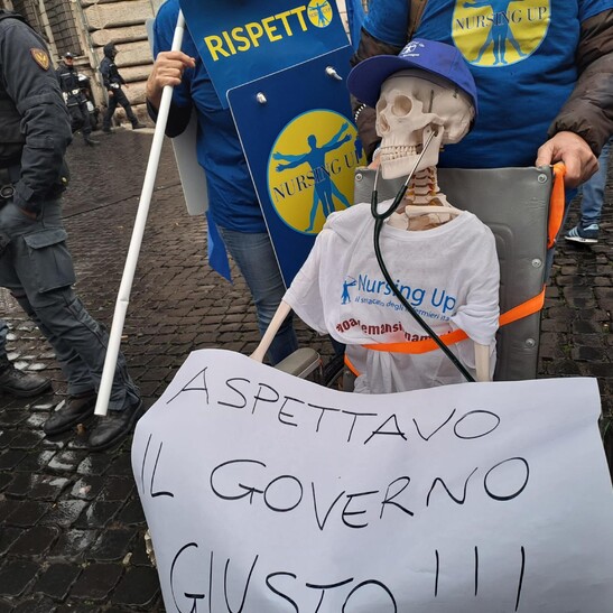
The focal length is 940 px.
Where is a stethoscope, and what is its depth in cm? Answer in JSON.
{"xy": [383, 268], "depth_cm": 170.6}
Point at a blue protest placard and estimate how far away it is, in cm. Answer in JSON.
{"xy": [299, 149], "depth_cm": 224.2}
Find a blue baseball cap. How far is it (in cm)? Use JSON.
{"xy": [408, 59], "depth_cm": 161.9}
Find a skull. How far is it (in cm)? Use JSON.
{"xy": [418, 119], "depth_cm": 166.8}
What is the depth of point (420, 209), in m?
1.740
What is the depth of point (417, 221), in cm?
176.2
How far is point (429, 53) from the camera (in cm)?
163.0
